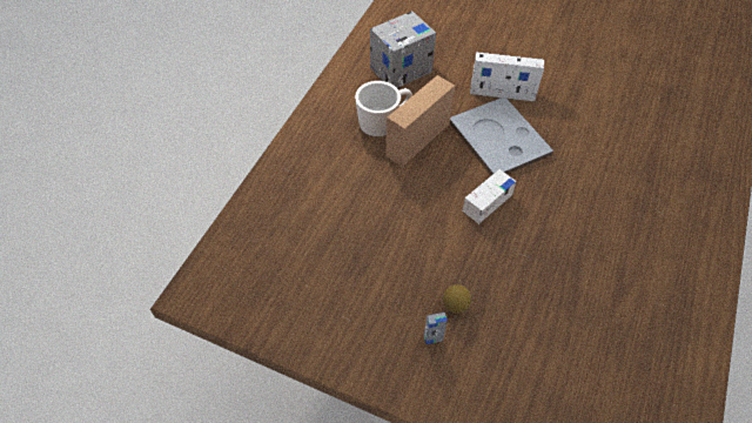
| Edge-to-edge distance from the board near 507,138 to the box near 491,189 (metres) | 0.007 meters |
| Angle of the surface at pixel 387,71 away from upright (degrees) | 0 degrees |
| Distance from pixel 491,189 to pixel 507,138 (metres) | 0.139 meters |
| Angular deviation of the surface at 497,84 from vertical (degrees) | 0 degrees |
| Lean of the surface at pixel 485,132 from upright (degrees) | 90 degrees |
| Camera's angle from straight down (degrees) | 36 degrees |
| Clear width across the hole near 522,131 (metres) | 0.023 meters |
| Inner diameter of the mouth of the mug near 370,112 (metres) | 0.066 meters |
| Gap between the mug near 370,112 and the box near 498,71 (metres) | 0.117 meters |
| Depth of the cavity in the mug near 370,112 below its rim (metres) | 0.054 meters |
